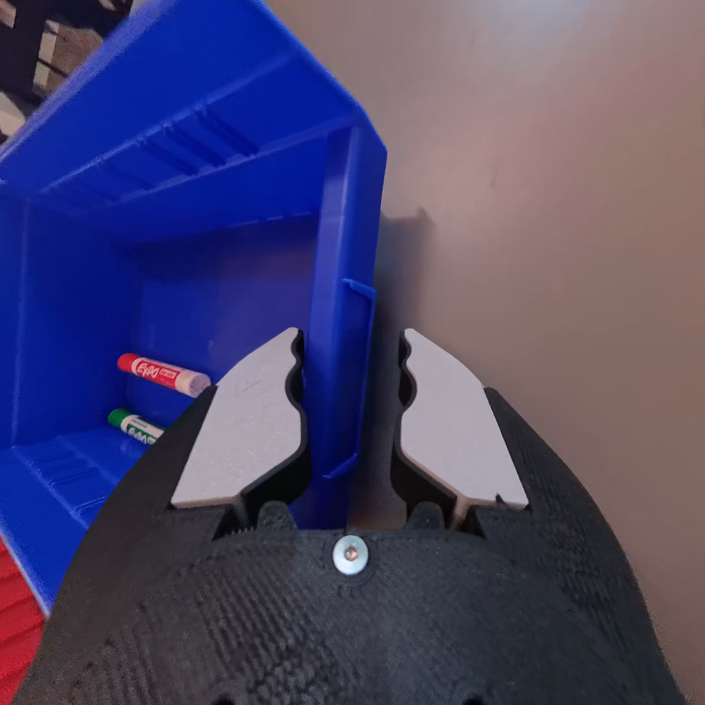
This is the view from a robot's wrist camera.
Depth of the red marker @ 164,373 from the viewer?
approximately 231 mm
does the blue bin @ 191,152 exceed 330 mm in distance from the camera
no
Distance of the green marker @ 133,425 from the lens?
approximately 257 mm
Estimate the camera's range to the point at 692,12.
approximately 100 mm
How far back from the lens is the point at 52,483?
approximately 199 mm
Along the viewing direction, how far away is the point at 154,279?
approximately 280 mm
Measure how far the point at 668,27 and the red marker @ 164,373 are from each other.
approximately 315 mm
